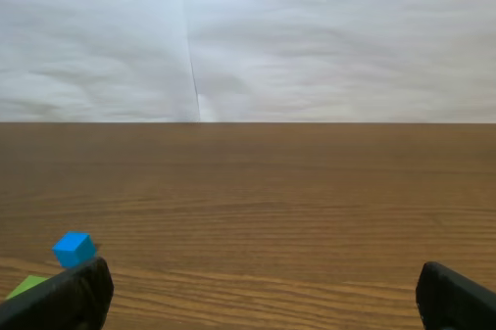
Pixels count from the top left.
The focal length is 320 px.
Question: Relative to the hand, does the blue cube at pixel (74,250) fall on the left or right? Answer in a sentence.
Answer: Horizontally, the blue cube at pixel (74,250) is offset from the gripper to the left.

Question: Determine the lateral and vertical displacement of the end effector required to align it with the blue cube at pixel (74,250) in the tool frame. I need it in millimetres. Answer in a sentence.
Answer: To line the gripper up with the blue cube at pixel (74,250) in its own frame, it should move 198 mm to the left and 148 mm down.

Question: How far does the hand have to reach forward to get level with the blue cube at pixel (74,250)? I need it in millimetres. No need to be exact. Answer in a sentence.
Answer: The axial distance from the jaws to the blue cube at pixel (74,250) is 180 mm.

